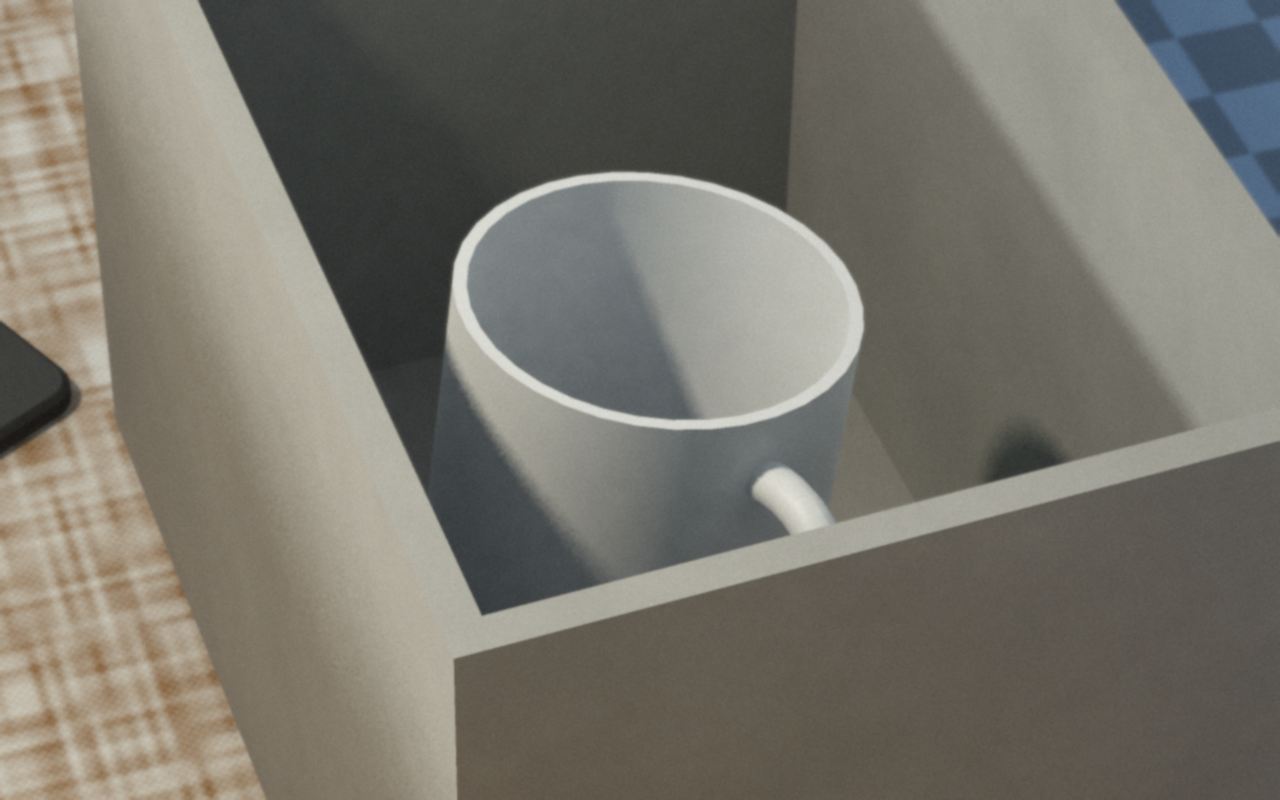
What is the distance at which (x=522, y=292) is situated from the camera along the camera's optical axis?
989mm

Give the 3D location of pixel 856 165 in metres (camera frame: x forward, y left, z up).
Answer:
(1.125, -0.057, 0.061)

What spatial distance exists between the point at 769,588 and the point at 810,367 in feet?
0.524

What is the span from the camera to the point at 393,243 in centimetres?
114.7

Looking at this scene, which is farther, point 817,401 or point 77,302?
point 77,302

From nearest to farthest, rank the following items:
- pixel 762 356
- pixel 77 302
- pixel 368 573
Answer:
1. pixel 368 573
2. pixel 762 356
3. pixel 77 302

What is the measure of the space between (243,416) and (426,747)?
5.42 inches

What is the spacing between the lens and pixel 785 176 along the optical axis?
1182 millimetres

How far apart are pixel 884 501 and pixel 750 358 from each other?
15.2 cm

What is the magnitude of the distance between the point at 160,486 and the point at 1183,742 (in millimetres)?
317

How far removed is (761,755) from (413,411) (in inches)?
12.54

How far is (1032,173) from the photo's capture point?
100.4 cm

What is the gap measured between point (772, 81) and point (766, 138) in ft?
0.066

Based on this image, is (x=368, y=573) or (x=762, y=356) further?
(x=762, y=356)

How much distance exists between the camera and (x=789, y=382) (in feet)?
3.266

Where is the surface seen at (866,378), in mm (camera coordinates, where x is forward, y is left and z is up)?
(1159, -61, 6)

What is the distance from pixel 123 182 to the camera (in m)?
1.055

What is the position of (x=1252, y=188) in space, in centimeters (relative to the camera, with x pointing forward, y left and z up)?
(248.2, -35.3, 12.2)

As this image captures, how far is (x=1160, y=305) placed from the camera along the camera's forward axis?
94.8cm

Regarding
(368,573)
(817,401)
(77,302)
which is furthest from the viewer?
(77,302)

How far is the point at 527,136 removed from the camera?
1.137 meters

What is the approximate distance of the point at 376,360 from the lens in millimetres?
1175
